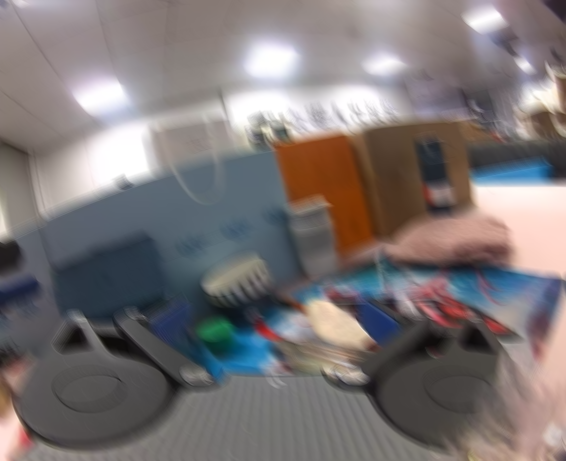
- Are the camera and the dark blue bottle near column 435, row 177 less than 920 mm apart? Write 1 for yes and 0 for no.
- 1
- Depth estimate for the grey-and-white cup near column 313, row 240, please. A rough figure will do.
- About 484 mm from the camera.
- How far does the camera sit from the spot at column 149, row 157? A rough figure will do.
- Roughly 482 mm from the viewpoint.
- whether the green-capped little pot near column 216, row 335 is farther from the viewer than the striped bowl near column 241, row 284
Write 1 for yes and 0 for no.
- 0
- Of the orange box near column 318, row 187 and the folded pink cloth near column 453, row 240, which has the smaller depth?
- The folded pink cloth sits closer.
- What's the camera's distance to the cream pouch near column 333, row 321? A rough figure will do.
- It's roughly 310 mm from the lens.
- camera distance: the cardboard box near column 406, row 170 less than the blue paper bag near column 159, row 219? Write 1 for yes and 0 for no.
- 0
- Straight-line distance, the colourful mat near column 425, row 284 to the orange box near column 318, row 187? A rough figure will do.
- Approximately 324 mm.
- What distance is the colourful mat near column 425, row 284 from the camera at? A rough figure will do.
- Around 359 mm.
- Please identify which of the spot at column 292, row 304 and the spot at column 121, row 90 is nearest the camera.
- It looks like the spot at column 292, row 304 is nearer.
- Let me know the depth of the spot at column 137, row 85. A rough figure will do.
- Around 2667 mm.
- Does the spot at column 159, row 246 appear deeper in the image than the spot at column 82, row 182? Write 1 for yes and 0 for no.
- 0
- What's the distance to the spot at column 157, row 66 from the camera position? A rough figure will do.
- Estimated at 2420 mm.
